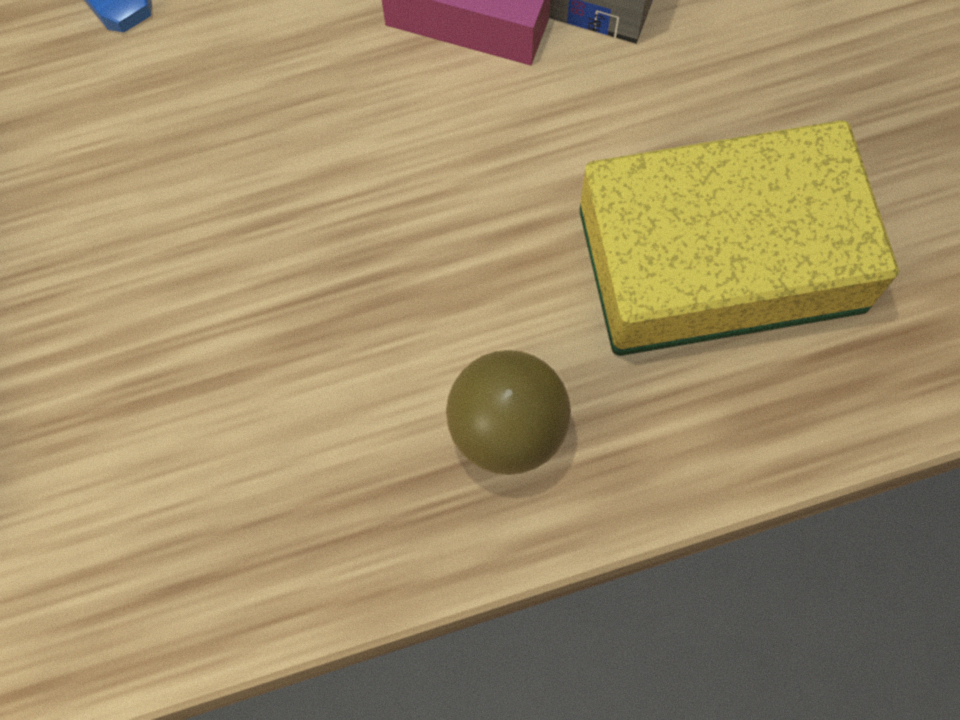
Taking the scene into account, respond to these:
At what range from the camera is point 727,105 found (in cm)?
41.8

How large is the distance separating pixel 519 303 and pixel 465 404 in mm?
62

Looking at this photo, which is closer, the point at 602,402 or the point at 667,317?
the point at 667,317

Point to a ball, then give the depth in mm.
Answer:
[508,412], 337 mm

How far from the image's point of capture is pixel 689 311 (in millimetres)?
355

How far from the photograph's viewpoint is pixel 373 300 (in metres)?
0.393

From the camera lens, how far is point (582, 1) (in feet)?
1.362

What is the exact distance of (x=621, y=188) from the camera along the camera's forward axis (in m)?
0.369

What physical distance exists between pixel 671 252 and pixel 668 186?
24 mm

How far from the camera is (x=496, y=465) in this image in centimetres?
34.6

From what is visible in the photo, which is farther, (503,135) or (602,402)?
(503,135)

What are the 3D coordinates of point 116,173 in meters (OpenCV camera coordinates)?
(-0.134, -0.069, 0.412)

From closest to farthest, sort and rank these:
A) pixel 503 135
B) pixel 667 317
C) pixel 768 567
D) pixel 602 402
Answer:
pixel 667 317 < pixel 602 402 < pixel 503 135 < pixel 768 567

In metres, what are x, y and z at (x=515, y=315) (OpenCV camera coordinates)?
(0.012, -0.016, 0.390)

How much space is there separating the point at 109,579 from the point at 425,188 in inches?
6.82

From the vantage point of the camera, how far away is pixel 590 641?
1089 millimetres

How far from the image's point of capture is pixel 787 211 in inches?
14.36

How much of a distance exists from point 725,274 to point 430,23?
153mm
